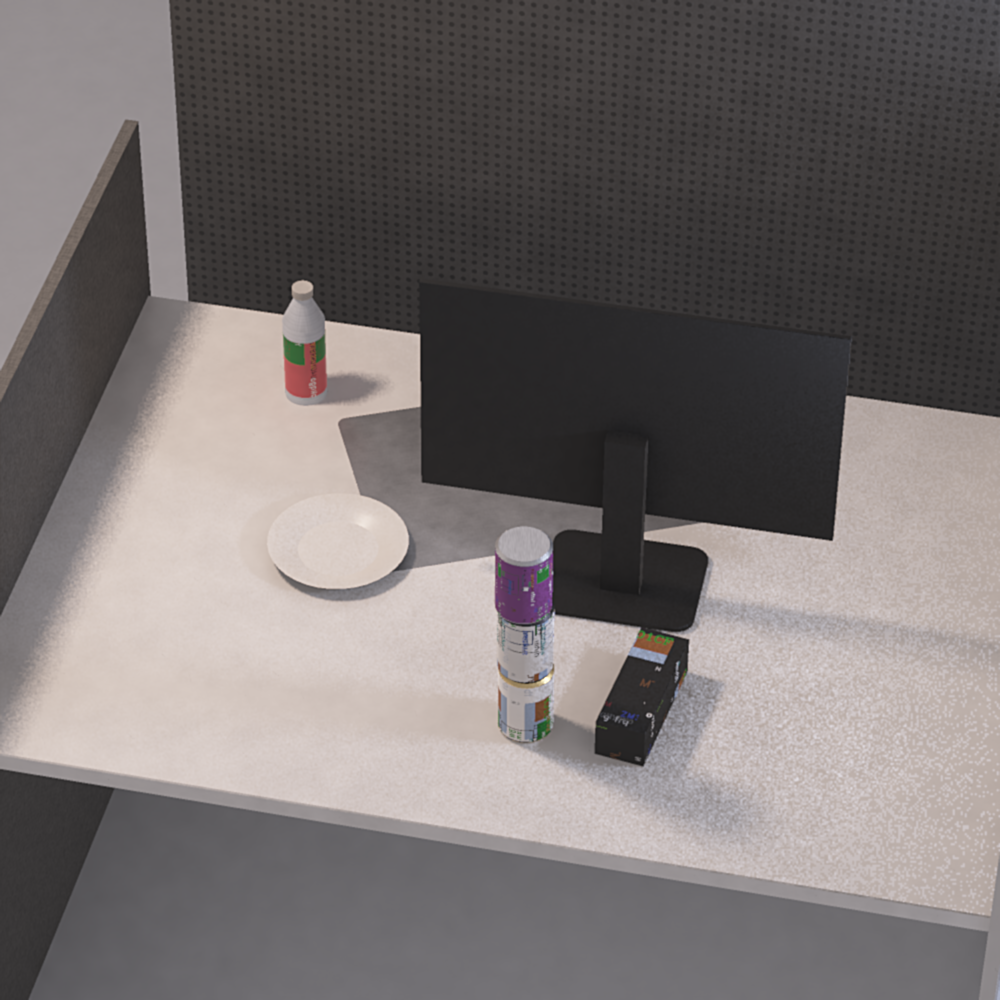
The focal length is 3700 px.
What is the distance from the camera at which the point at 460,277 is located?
579.0cm

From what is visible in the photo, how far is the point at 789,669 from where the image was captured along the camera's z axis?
5023 mm

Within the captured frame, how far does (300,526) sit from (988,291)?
3.735 feet

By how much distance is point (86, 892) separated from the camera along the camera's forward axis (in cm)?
569.4

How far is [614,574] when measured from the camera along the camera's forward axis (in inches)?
200.76

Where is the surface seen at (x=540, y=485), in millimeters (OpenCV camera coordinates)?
(55, -20, 5055)

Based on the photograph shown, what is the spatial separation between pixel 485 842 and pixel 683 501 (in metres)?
0.56

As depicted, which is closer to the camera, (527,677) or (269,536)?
(527,677)

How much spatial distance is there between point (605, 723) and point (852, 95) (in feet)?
3.63

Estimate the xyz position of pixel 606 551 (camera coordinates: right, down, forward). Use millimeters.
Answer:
(146, 71, 5074)

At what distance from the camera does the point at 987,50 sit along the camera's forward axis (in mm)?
5304

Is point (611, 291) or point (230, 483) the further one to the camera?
point (611, 291)

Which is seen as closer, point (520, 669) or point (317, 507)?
point (520, 669)

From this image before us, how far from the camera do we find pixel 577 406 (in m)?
4.95

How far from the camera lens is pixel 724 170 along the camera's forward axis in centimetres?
554.4

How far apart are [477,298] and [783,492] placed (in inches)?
19.52

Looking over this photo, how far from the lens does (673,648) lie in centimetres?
496.2
